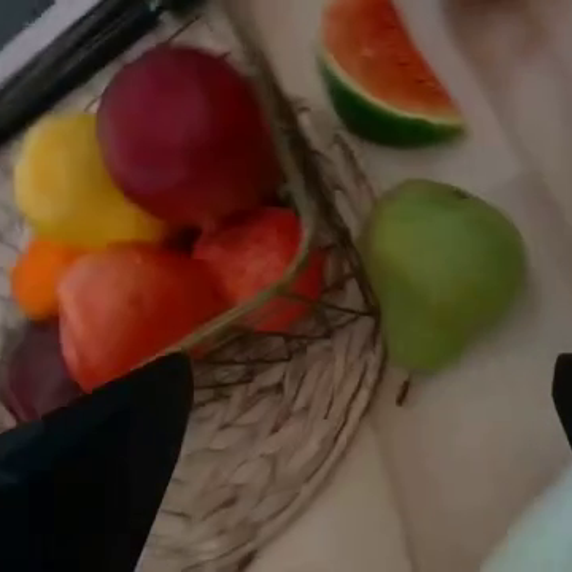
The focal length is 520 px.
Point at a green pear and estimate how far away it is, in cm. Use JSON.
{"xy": [445, 259], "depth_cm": 23.6}
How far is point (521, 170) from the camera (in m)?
0.291
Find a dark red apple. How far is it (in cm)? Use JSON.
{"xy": [183, 132], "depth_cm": 20.7}
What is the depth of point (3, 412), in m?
0.425
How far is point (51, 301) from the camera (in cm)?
33.2
